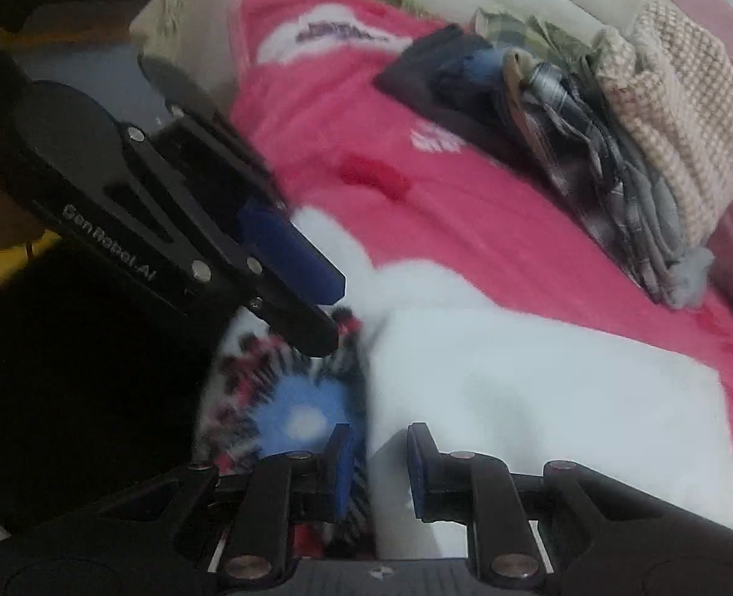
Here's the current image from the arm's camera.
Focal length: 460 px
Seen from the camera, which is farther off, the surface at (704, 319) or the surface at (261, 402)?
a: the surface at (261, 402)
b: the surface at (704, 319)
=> b
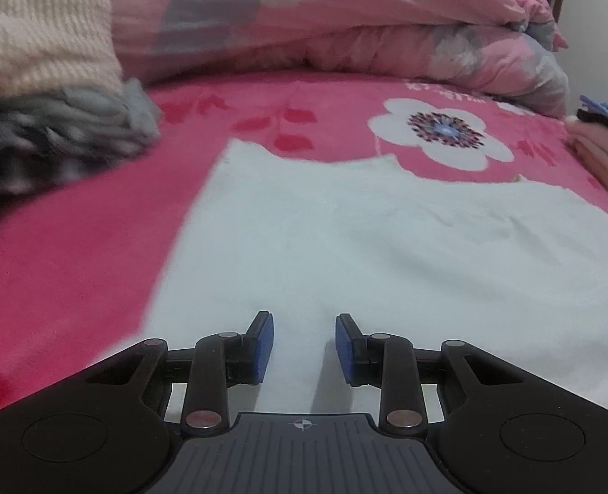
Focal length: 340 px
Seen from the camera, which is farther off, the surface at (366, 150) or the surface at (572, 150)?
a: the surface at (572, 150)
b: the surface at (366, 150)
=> a
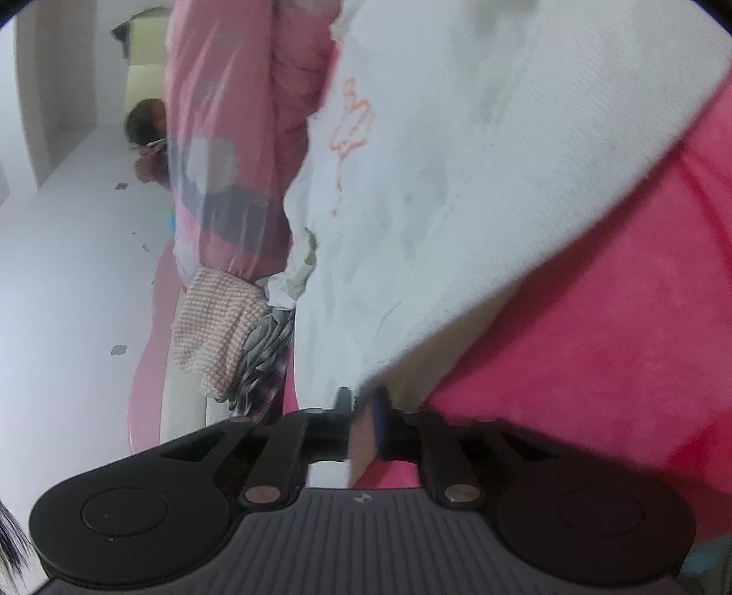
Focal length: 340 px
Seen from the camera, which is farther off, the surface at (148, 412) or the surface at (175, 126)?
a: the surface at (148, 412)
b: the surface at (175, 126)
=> a
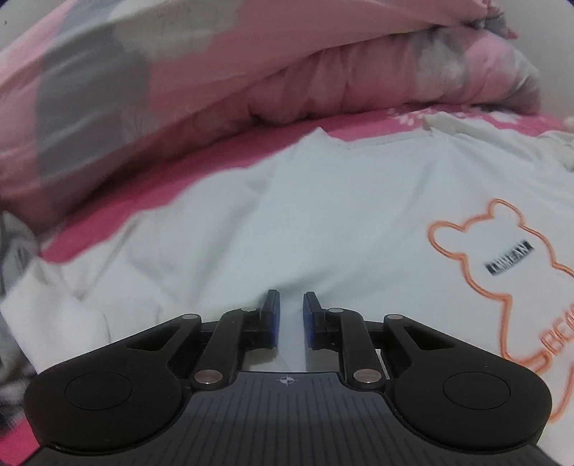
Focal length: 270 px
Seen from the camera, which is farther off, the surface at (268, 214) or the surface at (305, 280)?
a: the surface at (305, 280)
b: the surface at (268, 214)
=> b
